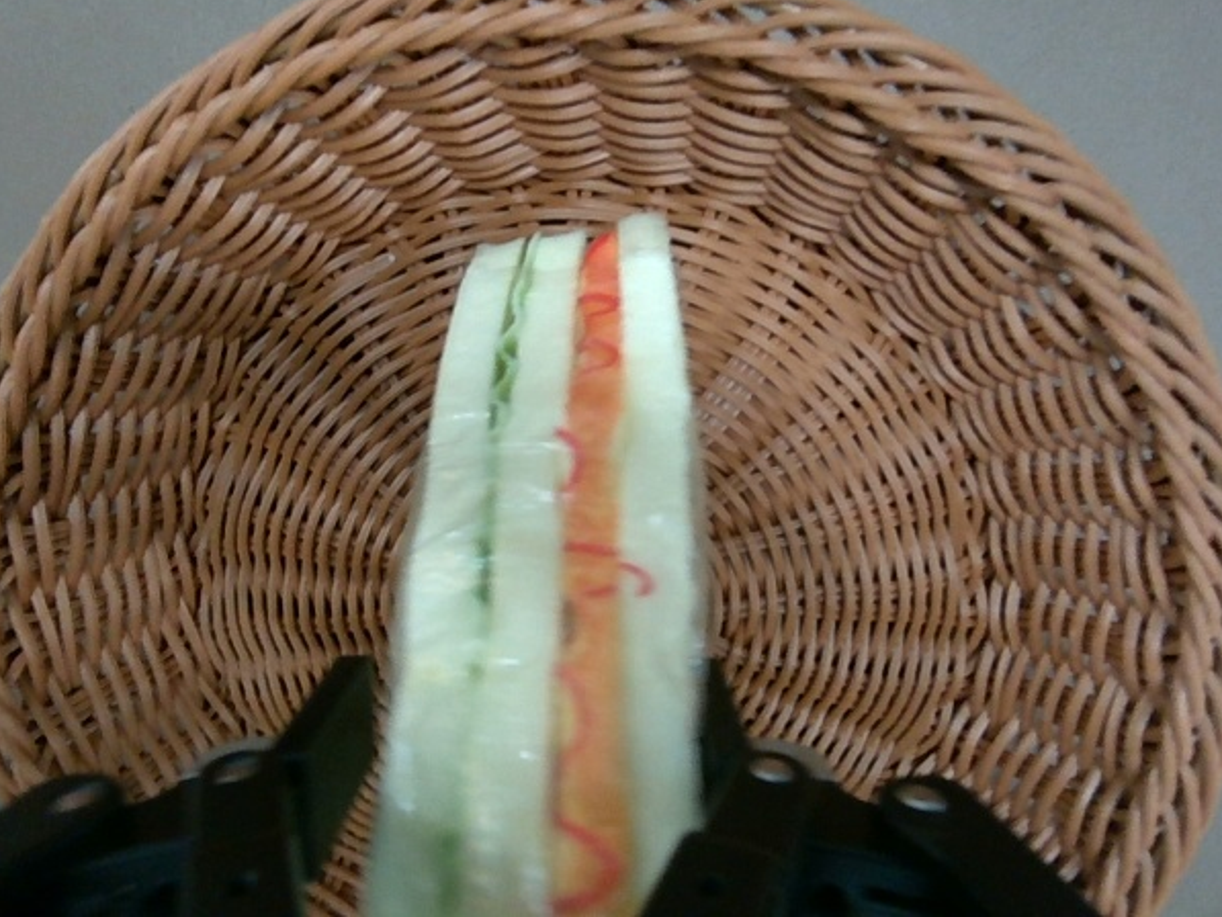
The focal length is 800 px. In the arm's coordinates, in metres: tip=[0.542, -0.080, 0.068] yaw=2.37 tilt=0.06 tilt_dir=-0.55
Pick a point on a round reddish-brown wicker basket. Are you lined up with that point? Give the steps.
Round reddish-brown wicker basket: at (965, 416)
Where the gripper would land: (532, 690)
Offset right in the image ≈ 0.105 m
Offset up in the image ≈ 0.049 m
Image right, in the arm's axes = (cos(yaw), sin(yaw)) = (cos(2.37), sin(2.37)) = (-0.717, 0.697)
Image up, in the arm's axes = (-sin(yaw), cos(yaw)) = (-0.697, -0.717)
Move = offset right × image right + offset up × image up = 0.105 × (-0.717, 0.697) + 0.049 × (-0.697, -0.717) = (-0.109, 0.038) m
New position = tip + move = (0.542, -0.080) + (-0.109, 0.038) = (0.433, -0.042) m
Distance to move = √((-0.109)² + 0.038²) = 0.115 m
Lined up (within 0.02 m)? 0.115 ≥ 0.02, so no
